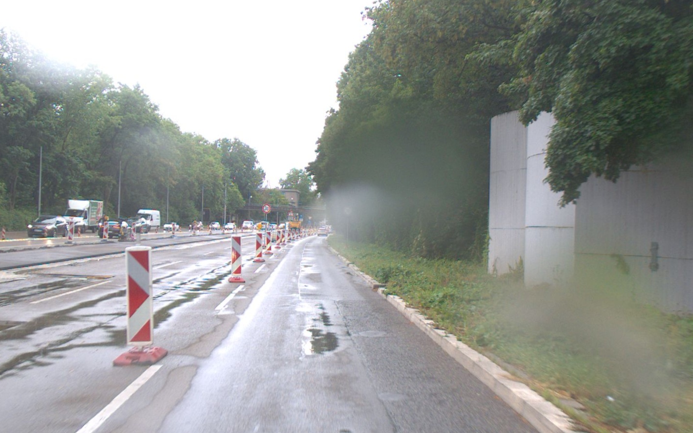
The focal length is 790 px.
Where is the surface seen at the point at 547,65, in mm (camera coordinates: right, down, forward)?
(3205, -2296, 12715)

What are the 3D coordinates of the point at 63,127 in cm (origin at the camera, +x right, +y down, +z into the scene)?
(-2604, -781, 7194)

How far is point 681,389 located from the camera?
7.02 metres

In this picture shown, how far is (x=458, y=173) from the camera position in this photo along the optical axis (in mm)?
30933

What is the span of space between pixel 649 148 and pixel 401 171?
86.9ft

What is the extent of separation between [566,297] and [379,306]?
163 inches

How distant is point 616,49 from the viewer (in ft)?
34.8

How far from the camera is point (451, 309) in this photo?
44.0ft

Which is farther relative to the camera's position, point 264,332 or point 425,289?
point 425,289

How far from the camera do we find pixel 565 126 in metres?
11.2

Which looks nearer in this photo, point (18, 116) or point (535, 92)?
point (535, 92)

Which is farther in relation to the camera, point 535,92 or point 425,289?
point 425,289

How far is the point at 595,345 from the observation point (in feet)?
30.8

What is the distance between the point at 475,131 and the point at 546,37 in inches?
631

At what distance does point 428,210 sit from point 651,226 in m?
18.1

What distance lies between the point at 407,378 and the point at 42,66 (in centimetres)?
6335

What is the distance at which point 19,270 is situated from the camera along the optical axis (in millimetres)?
23938

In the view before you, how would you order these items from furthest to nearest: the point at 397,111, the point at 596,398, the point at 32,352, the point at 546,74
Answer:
1. the point at 397,111
2. the point at 546,74
3. the point at 32,352
4. the point at 596,398

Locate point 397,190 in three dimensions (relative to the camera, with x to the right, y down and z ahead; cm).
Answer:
(243, -118, 3766)

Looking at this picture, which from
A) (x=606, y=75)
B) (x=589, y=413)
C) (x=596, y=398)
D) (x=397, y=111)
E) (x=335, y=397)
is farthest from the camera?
(x=397, y=111)

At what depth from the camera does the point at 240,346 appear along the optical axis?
10388 mm

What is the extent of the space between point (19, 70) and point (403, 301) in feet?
186

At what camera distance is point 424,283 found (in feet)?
62.0
